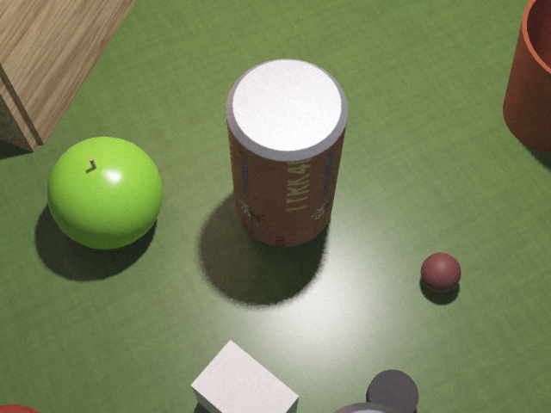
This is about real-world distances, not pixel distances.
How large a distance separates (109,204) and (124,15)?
20.2 centimetres

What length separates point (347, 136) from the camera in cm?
52.5

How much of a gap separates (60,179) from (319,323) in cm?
18.3

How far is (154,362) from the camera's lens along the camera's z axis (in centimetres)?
45.2

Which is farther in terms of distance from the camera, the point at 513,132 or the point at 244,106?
the point at 513,132

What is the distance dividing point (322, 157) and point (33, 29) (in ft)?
0.680

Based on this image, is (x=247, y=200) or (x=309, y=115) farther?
(x=247, y=200)

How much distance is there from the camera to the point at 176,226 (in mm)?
493

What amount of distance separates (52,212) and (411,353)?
9.39 inches

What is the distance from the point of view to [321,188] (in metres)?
0.423

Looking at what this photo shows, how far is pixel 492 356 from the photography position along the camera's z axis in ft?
1.491

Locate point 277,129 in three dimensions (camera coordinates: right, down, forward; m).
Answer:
(0.001, -0.040, 0.384)

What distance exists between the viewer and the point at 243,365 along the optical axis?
0.406 metres

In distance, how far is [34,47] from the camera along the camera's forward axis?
465 mm

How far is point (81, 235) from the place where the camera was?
1.457 ft

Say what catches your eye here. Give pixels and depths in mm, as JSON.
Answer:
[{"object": "cap", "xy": [393, 391], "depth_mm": 431}, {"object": "can", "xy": [285, 149], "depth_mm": 378}]

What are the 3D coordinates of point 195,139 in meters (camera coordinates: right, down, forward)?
(-0.058, -0.048, 0.523)

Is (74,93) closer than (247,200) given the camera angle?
No
